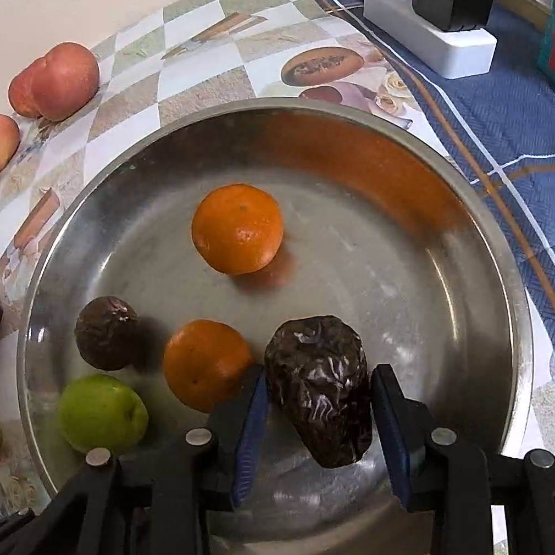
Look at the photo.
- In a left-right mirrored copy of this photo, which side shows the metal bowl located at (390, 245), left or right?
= left
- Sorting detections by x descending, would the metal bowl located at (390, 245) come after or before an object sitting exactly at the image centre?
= before
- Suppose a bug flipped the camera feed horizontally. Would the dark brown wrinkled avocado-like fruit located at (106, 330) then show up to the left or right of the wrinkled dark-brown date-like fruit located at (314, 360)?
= right
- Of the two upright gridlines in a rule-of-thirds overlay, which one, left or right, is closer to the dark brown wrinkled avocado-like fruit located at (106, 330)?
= left
